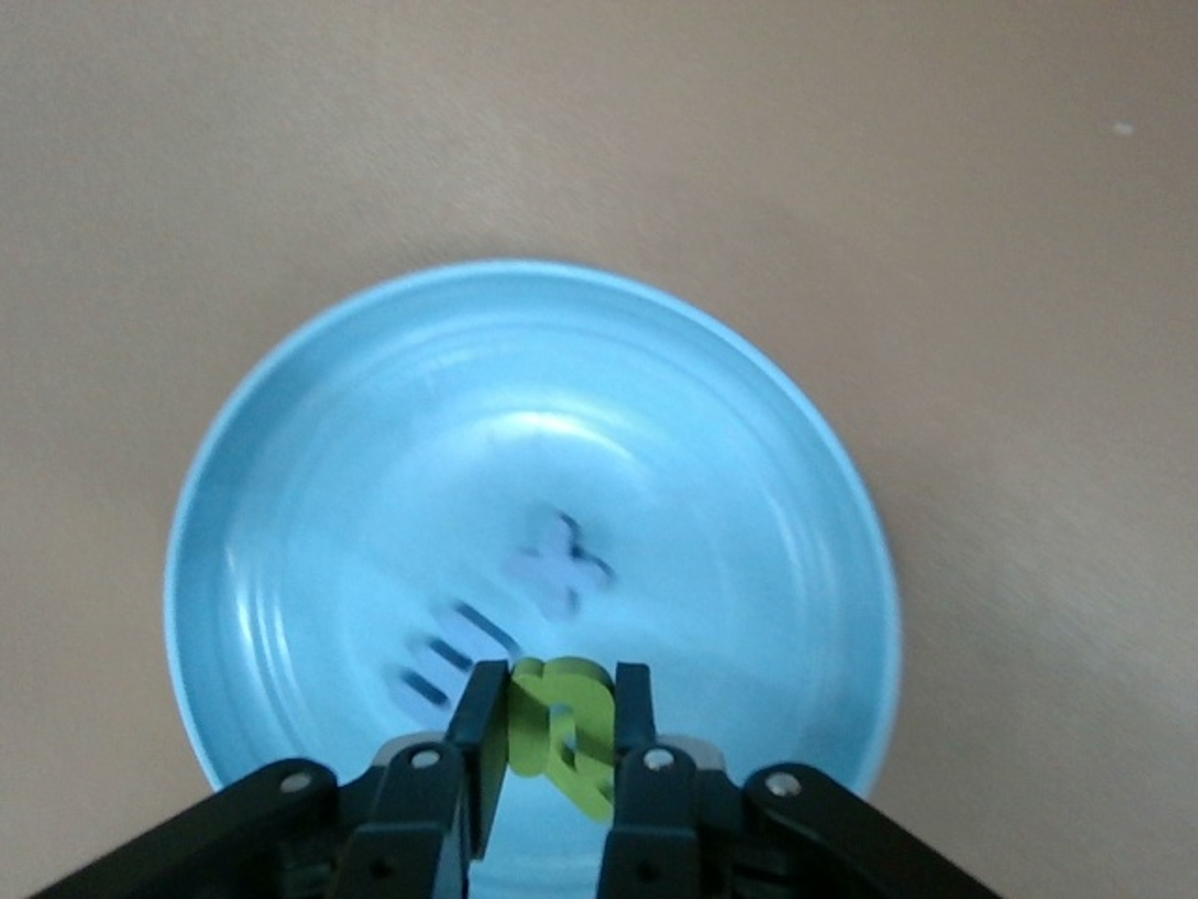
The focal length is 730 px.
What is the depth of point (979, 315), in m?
0.196
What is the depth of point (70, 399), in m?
0.223
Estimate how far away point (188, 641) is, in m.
0.202
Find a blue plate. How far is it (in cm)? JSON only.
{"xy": [496, 459], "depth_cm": 20.7}
